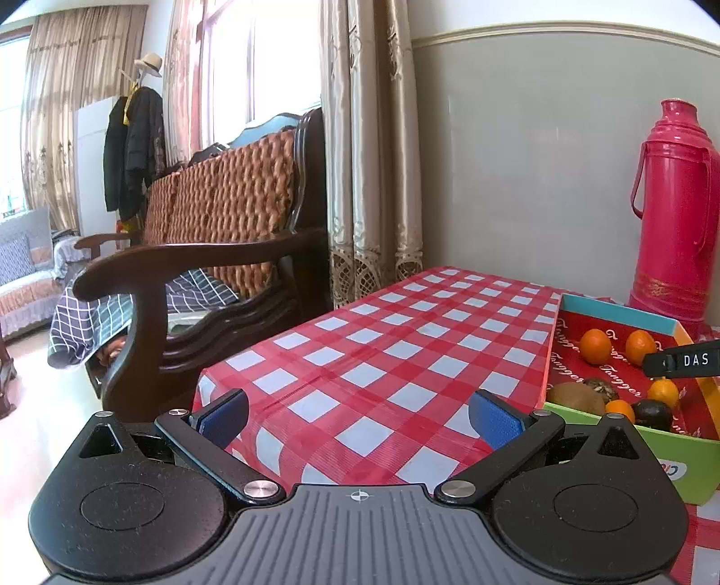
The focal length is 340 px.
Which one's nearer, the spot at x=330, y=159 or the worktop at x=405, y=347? worktop at x=405, y=347
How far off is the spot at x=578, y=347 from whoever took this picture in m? 0.332
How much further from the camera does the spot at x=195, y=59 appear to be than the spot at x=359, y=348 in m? 0.934
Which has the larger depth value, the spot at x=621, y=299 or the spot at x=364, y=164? spot at x=364, y=164
